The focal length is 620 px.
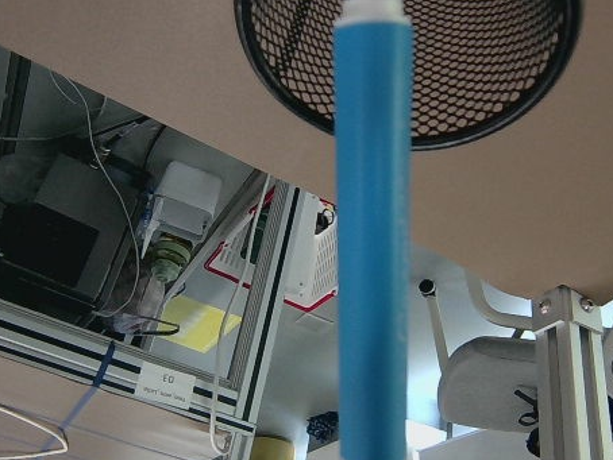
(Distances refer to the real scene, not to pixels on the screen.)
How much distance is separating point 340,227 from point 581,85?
0.232m

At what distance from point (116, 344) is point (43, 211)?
0.620m

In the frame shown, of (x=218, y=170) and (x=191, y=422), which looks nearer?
(x=191, y=422)

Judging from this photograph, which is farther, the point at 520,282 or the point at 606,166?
the point at 520,282

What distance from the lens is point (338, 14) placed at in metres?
0.231

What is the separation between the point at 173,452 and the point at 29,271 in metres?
0.519

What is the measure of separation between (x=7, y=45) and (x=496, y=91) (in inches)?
10.33

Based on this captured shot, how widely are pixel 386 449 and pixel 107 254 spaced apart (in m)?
1.409

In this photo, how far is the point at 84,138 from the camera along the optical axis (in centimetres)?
158.8

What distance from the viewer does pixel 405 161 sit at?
102 mm

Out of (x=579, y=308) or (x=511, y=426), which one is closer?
(x=579, y=308)

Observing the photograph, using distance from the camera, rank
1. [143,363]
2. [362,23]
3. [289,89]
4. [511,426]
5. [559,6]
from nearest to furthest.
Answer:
1. [362,23]
2. [559,6]
3. [289,89]
4. [143,363]
5. [511,426]

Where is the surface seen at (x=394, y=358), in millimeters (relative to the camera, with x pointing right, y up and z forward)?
(16, -23, 111)

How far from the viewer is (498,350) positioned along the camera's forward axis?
1460 millimetres

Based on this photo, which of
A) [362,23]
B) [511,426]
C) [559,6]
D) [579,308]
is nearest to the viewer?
[362,23]

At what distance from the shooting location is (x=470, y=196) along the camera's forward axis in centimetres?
36.8

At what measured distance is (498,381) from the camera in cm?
154.8

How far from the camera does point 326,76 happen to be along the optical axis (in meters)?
0.213

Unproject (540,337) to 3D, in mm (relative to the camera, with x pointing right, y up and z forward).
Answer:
(163, -75, 430)

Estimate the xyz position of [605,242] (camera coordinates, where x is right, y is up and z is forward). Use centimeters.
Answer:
(18.4, -0.7, 38.0)

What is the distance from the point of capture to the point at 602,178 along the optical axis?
338 millimetres

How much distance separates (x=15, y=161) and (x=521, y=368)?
1392 mm

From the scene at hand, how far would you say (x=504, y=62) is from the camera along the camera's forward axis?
19.9 centimetres
